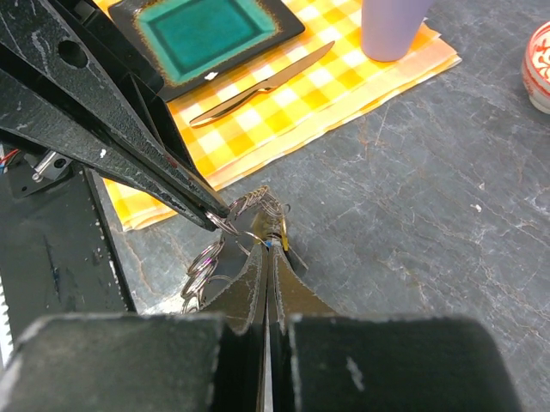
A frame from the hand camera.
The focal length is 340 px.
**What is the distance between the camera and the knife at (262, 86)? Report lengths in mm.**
approximately 415 mm

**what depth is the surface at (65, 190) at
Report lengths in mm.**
approximately 391 mm

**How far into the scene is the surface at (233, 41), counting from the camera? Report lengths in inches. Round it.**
approximately 17 in

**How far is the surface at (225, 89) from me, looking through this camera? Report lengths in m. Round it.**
approximately 0.42 m

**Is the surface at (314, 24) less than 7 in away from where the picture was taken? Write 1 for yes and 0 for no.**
0

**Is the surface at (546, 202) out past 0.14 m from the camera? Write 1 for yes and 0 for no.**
1

